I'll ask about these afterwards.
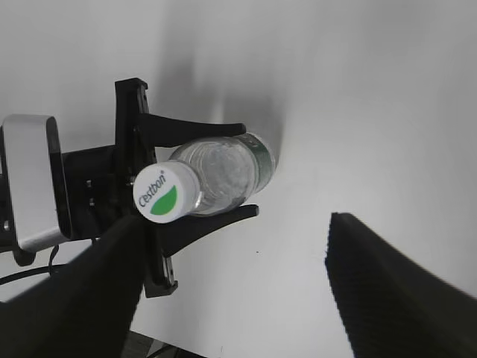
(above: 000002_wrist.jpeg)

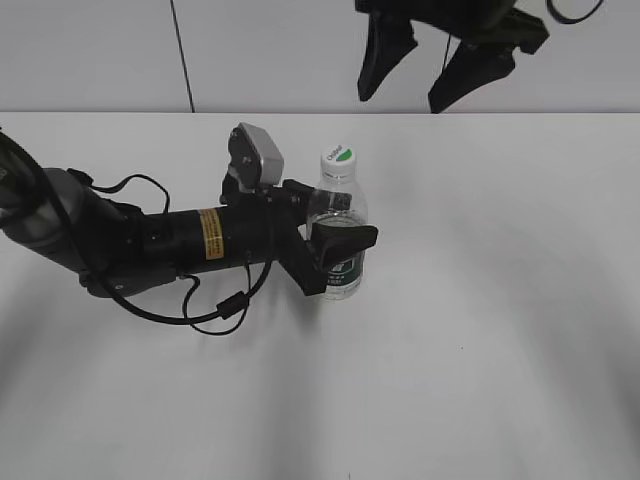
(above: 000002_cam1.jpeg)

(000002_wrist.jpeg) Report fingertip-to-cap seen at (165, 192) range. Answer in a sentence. Measured at the fingertips, my distance to the cap seen at (165, 192) is 0.081 m.
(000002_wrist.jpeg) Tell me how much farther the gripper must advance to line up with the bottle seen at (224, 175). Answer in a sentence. Along the tool axis, the bottle seen at (224, 175) sits beyond the tool tip by 0.118 m.
